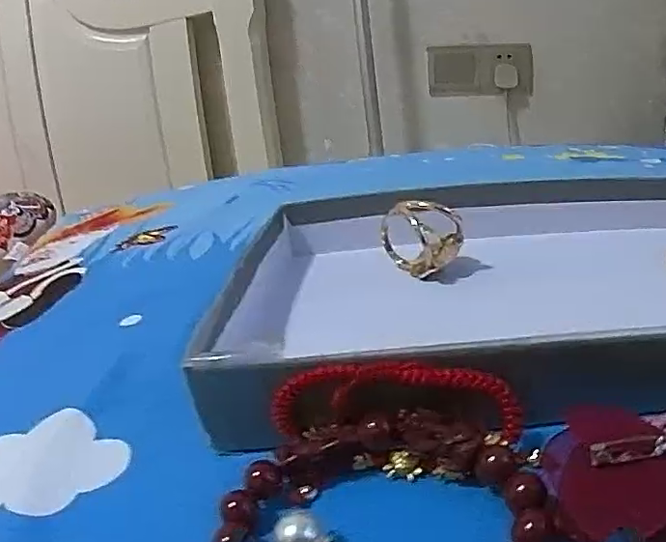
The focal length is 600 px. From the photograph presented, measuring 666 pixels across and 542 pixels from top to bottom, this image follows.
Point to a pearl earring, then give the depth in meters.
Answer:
(299, 536), 0.135 meters

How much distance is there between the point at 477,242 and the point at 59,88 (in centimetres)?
98.2

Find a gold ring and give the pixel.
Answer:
[422, 237]

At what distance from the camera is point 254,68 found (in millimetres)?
949

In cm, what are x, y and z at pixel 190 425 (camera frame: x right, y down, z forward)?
(-5.3, 5.3, 20.6)

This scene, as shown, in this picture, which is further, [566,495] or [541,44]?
[541,44]

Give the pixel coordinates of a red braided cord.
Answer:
[391, 391]

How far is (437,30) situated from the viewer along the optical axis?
95.2 centimetres

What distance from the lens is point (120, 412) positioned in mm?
223

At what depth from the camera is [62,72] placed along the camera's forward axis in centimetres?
100.3

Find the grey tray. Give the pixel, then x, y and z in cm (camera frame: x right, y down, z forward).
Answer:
(574,382), at (7.1, 3.1, 16.2)

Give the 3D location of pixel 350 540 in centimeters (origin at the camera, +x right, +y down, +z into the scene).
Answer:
(0.3, 6.9, 14.3)

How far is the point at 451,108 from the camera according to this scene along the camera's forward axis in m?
0.996

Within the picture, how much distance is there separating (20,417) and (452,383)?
0.192 meters

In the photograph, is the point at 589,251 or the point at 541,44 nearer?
the point at 589,251

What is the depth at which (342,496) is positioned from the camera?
0.525 ft

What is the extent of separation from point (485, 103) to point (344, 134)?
250 millimetres

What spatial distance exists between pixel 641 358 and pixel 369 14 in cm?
92.5

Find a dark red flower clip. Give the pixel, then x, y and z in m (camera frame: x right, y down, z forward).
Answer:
[623, 488], at (0.066, 0.049, 0.118)

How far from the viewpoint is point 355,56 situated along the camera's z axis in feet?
3.228

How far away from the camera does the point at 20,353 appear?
11.81 inches
